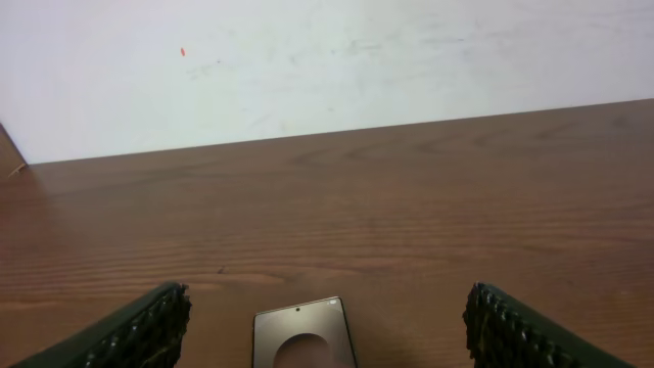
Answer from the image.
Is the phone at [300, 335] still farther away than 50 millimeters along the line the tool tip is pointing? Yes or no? Yes
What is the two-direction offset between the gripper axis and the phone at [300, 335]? Left 0.022 meters, down 0.146 meters
